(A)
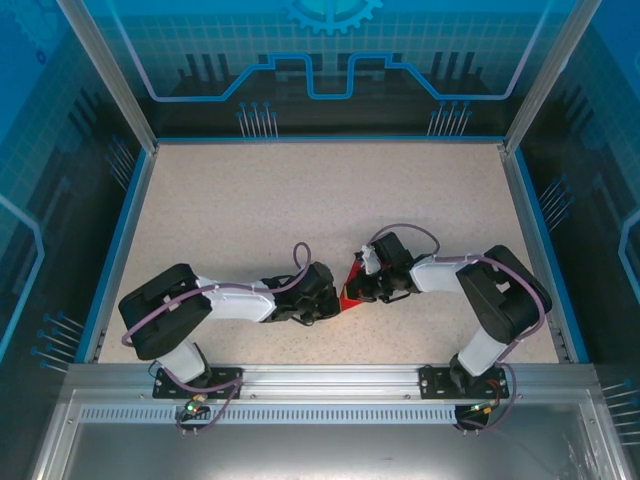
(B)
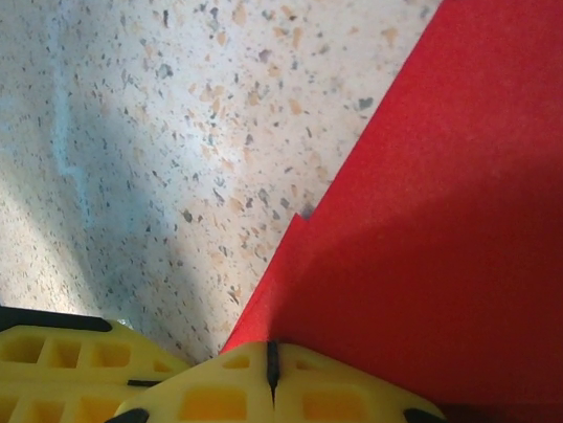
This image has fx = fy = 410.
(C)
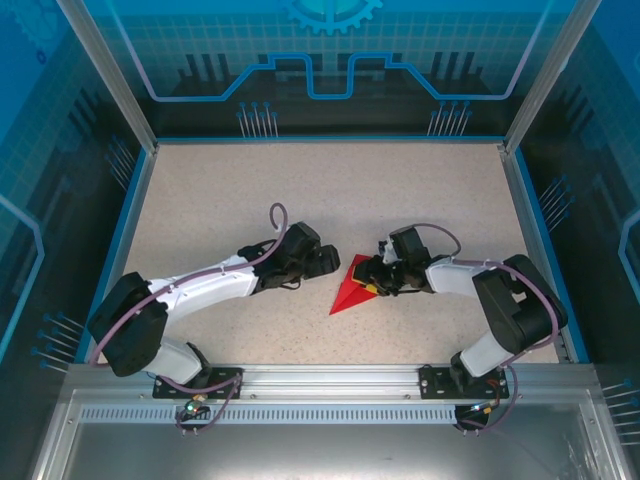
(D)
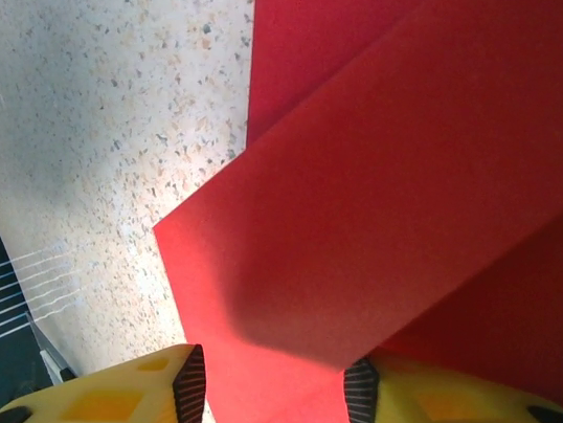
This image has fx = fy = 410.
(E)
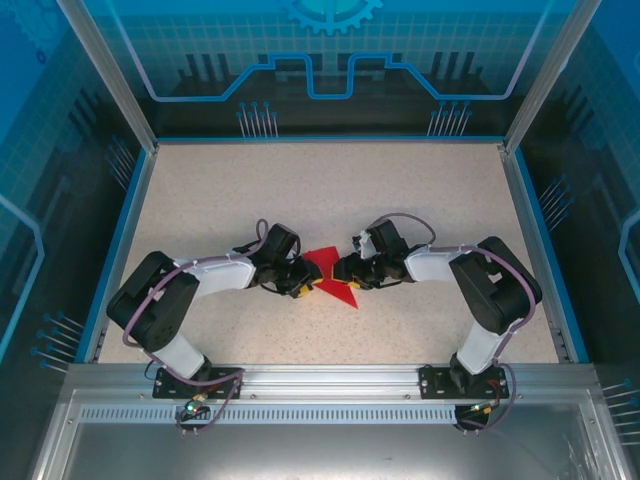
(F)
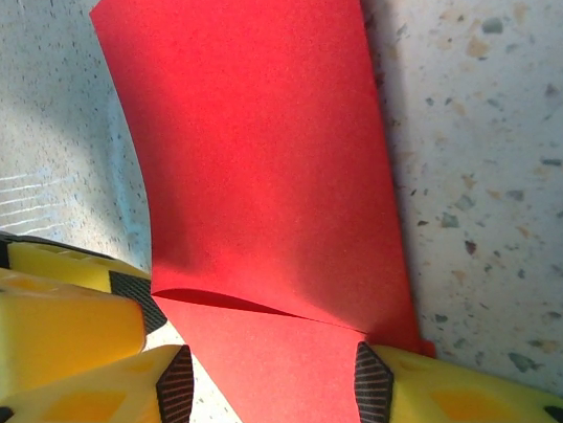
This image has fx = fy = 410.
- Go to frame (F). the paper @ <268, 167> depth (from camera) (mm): 101
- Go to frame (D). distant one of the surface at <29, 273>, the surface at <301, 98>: surface at <29, 273>
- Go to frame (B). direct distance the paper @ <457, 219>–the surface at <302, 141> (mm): 31
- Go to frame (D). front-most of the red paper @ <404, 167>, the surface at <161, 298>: red paper @ <404, 167>
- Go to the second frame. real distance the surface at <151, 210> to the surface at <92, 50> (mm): 52
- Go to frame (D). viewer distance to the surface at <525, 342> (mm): 69
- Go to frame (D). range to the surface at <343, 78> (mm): 67
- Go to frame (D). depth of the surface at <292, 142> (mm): 77
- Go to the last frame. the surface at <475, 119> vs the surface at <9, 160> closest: surface at <475, 119>
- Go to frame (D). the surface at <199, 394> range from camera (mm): 87
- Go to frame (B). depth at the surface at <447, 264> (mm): 59
